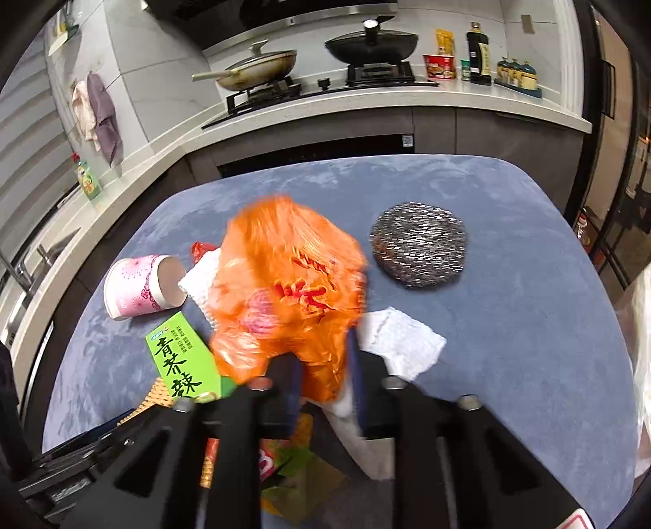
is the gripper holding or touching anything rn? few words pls Appears to be touching the orange plastic bag
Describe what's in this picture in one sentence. A black gripper reaches over a blue-grey table cluttered with household items and rubbish in a kitchen, with a stove and pans on the counter behind.
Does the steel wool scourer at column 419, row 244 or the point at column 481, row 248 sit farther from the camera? the point at column 481, row 248
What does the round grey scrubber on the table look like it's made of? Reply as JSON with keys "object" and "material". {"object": "round grey scrubber", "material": "metal"}
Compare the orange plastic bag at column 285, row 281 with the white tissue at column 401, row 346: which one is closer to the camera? the orange plastic bag
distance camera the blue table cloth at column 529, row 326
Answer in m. 0.140m
